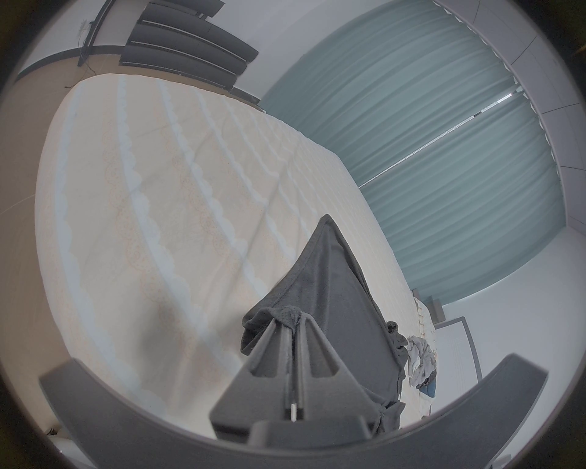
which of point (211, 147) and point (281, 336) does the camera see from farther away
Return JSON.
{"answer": "point (211, 147)"}
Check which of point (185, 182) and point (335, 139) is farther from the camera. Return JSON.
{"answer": "point (335, 139)"}
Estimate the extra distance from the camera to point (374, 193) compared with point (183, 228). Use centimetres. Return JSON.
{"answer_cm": 128.2}
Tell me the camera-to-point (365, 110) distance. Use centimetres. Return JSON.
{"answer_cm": 120.0}
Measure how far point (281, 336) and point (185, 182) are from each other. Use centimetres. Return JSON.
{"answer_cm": 18.0}
